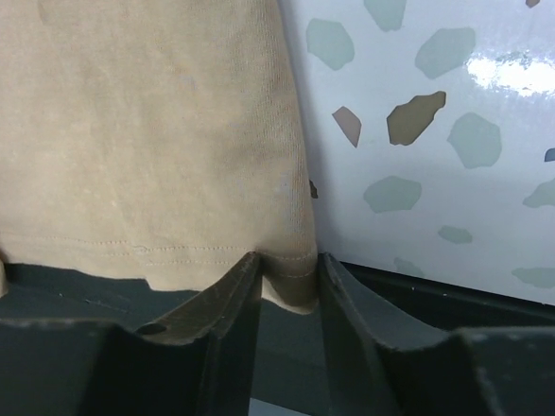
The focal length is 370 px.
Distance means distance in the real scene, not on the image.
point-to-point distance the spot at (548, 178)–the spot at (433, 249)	0.04 m.
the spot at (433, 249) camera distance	0.13 m.
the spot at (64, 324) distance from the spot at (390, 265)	0.13 m.
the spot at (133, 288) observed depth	0.19 m.
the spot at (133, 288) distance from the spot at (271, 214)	0.10 m.
